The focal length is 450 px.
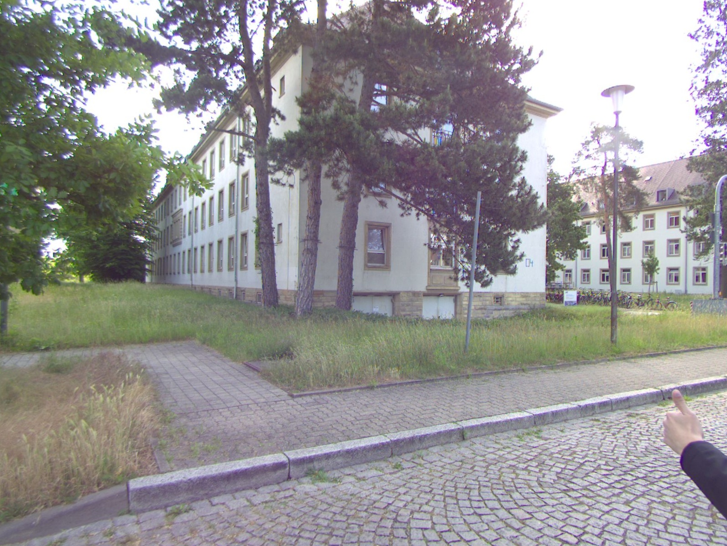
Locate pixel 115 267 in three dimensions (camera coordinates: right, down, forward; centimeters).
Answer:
(-2505, -54, 4483)

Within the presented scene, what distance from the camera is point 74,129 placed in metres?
4.66

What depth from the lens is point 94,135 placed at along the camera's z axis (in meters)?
4.71

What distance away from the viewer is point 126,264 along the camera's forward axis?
45177 mm

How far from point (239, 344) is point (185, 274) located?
37.3 metres

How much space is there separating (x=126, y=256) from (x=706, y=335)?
46634 mm

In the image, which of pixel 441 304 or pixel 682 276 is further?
pixel 682 276

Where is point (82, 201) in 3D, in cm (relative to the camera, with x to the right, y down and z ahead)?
(-325, -80, 513)

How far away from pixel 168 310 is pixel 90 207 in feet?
32.4

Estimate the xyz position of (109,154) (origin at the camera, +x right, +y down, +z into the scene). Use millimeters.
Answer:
(-2629, -1173, 4602)

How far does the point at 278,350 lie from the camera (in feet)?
25.7

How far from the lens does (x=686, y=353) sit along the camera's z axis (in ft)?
31.7

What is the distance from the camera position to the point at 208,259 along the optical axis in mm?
34871

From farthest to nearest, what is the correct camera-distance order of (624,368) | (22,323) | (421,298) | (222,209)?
(222,209), (421,298), (22,323), (624,368)

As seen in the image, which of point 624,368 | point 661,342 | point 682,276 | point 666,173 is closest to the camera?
point 624,368

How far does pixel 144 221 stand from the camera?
48.0 metres

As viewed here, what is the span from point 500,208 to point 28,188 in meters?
10.5

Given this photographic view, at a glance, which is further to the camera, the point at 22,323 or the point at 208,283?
the point at 208,283

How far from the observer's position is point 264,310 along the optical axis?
13783 millimetres

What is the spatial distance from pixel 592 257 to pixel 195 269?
56697 mm

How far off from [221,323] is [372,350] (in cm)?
486

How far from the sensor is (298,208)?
1982 centimetres
